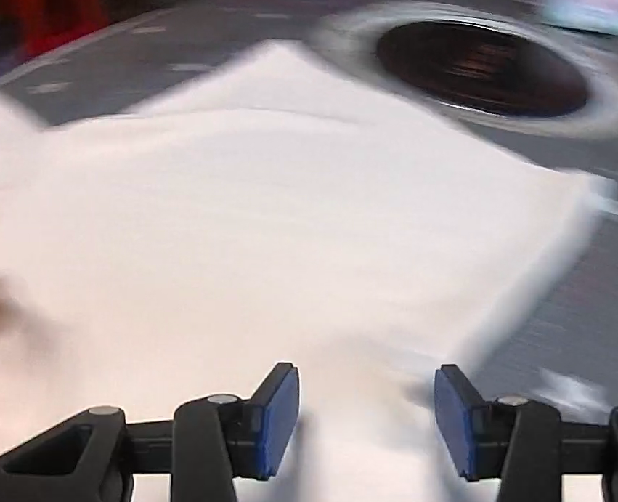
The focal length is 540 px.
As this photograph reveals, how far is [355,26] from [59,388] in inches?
18.26

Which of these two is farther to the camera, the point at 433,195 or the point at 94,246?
the point at 433,195

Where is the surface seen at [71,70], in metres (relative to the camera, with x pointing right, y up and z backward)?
(-0.221, 0.163, -0.441)

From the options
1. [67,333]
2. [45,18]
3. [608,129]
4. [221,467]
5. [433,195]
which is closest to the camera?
[221,467]

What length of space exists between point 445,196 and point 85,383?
0.695 ft

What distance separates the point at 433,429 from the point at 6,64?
75.81 inches

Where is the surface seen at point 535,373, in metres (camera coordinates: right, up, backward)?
(0.097, -0.054, -0.215)

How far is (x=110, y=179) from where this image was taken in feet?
0.998

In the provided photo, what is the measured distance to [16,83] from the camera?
1.394 ft

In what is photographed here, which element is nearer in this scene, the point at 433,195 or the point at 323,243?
the point at 323,243

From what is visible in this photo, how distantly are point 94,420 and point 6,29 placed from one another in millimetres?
2010

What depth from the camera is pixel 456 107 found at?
401mm

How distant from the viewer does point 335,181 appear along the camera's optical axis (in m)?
0.307

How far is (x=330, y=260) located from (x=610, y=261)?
158mm

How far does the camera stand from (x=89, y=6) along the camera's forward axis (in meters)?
1.797

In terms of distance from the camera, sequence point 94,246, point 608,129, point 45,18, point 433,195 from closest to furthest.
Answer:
point 94,246 < point 433,195 < point 608,129 < point 45,18

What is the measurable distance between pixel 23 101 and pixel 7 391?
0.291 meters

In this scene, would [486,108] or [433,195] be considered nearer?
[433,195]

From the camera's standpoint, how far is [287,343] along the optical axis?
0.727 ft

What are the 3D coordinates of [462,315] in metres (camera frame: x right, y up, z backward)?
(0.068, -0.029, -0.233)

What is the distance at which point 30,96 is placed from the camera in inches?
15.79

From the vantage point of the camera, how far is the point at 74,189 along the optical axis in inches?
11.72

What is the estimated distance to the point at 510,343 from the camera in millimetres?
227
